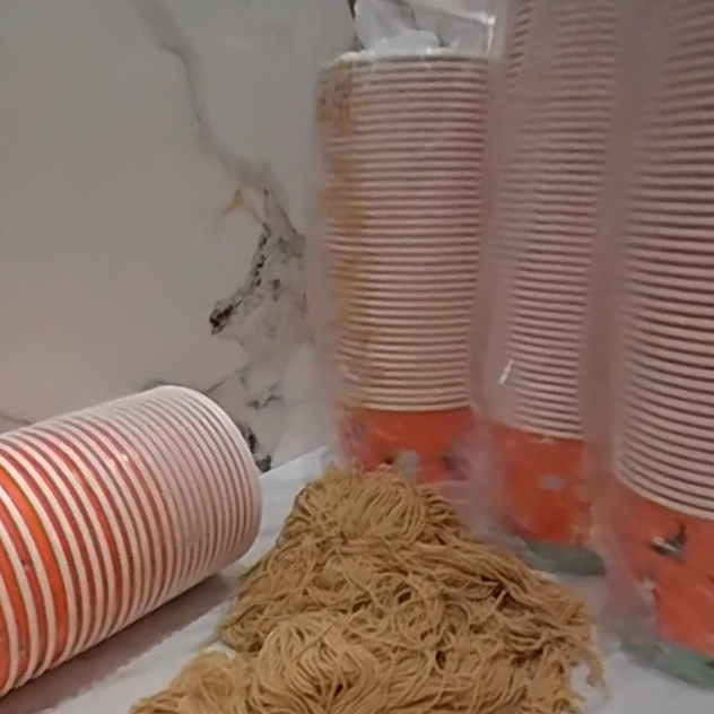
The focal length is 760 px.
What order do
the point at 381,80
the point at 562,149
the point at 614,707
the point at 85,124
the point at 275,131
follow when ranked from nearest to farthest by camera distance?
the point at 614,707
the point at 562,149
the point at 381,80
the point at 85,124
the point at 275,131

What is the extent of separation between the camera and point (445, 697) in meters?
0.46

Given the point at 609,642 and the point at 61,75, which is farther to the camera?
the point at 61,75

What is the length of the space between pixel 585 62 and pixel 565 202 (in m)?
0.10

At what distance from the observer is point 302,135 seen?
80.1 cm

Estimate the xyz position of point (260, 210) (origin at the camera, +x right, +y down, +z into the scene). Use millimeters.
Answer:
(-104, -157, 820)

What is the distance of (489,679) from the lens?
47.2cm

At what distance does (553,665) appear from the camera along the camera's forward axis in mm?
525

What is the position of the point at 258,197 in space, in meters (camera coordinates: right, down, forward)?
(-0.105, -0.170, 0.809)

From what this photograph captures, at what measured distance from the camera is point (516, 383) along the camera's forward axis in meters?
0.64

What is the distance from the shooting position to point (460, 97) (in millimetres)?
649

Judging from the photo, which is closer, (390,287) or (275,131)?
(390,287)

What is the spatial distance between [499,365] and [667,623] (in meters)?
0.23

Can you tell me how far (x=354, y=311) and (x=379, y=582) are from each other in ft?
0.82

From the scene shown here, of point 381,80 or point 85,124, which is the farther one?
point 85,124

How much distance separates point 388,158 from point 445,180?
2.10 inches

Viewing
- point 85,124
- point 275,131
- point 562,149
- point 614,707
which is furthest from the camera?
point 275,131

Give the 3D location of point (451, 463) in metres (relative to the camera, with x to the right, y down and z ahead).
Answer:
(0.089, 0.101, 0.719)

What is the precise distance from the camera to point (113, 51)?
68.2 cm

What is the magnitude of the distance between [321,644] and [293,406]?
17.82 inches

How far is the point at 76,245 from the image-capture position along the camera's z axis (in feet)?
2.38

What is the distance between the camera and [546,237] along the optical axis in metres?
0.60

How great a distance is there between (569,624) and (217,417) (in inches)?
12.44
